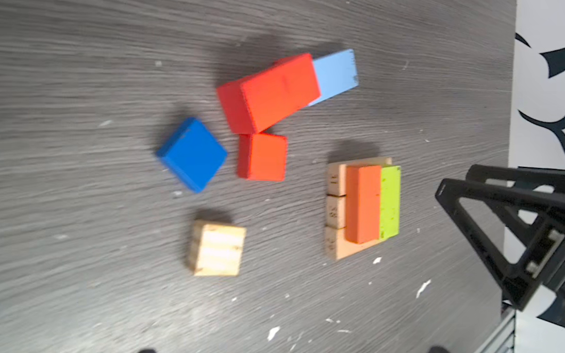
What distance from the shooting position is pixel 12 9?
15.2cm

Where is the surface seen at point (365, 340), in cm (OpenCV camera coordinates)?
(8.4, 15.4, 34.7)

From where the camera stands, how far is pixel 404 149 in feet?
1.21

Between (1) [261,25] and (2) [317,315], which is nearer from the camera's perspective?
(1) [261,25]

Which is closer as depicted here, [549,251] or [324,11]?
[549,251]

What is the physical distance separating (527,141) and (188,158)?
645 millimetres

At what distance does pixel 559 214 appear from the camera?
18.8 centimetres

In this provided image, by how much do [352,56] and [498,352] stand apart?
23.51 inches

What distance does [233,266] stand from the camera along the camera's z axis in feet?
0.73

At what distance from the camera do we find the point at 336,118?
0.965 feet

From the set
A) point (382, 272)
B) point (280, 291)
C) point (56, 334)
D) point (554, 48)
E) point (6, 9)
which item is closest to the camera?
point (6, 9)

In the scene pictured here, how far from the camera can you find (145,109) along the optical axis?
7.56 inches

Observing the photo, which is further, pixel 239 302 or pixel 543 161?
pixel 543 161

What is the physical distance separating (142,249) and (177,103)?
0.267 ft

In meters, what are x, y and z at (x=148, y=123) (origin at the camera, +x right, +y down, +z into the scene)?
(-0.075, -0.028, 0.194)

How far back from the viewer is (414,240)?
0.39 m

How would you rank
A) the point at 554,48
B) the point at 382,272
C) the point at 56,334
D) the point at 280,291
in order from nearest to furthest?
the point at 56,334, the point at 280,291, the point at 382,272, the point at 554,48

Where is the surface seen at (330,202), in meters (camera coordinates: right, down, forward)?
(0.041, 0.020, 0.290)

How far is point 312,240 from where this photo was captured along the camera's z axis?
28.6 centimetres

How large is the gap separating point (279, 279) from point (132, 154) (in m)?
0.14

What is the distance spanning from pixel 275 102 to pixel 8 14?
134 millimetres

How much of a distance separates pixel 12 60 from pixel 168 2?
0.08 metres

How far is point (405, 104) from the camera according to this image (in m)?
0.36
